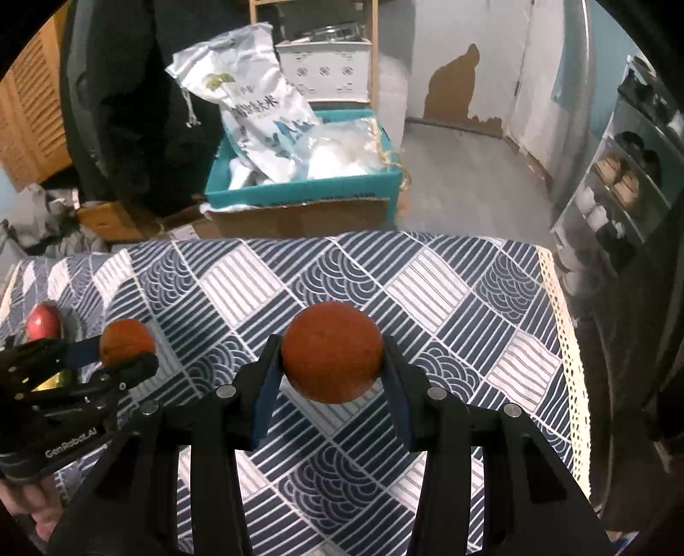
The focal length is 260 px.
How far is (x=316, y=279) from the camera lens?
0.921 ft

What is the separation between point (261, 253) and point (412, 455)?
0.258 meters

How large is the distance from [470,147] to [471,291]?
1303 millimetres

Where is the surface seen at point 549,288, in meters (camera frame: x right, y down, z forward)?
(0.270, 0.014, 0.243)

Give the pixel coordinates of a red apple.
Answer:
(42, 323)

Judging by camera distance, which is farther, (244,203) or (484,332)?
(244,203)

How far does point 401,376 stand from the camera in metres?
0.085

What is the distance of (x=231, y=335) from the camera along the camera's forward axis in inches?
10.19

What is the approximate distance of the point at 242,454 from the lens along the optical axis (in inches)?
7.66

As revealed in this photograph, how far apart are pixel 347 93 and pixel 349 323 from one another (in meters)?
0.638

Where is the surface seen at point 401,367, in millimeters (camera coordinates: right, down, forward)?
(26, 33, 90)

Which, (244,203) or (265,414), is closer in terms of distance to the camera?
(265,414)

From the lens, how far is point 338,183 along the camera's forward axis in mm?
416

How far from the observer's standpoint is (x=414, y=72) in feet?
3.427

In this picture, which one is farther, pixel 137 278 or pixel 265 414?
pixel 137 278

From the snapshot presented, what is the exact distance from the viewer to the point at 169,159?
512 mm

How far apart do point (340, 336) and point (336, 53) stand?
63.2 cm

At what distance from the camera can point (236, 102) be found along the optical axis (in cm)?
36.7
